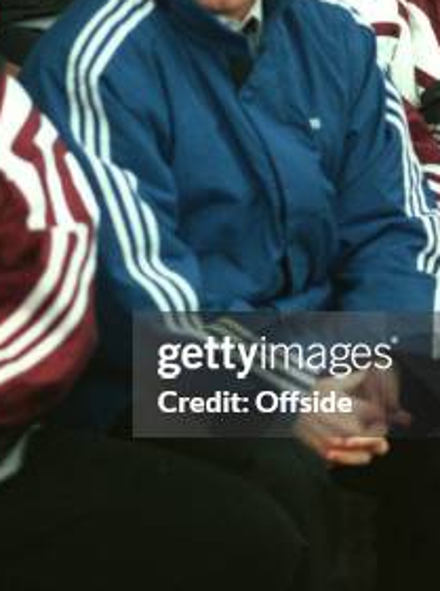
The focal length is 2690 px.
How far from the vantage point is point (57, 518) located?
11.8 feet

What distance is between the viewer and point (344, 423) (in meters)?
3.90

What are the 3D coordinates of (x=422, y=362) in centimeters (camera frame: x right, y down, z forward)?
(31, 10, 417)

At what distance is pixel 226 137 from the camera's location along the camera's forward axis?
4.03 meters

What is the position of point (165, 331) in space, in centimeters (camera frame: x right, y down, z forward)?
(-8, 5, 382)

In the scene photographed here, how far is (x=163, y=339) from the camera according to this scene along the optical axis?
3.82 m

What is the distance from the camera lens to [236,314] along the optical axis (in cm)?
395

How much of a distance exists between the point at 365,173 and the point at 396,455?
44 centimetres

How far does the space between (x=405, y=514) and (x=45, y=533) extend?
77cm

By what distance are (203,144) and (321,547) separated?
0.64m

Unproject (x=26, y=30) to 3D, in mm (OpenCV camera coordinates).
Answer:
(-359, -491, 4957)

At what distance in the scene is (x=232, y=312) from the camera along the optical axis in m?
3.95

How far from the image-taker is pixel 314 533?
377 centimetres

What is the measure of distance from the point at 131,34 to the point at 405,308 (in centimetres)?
59

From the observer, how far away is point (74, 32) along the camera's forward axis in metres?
4.03

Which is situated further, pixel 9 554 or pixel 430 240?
pixel 430 240

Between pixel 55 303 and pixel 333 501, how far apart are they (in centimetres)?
77

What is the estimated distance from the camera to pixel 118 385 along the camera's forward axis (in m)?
3.88

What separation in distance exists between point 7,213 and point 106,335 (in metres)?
0.33
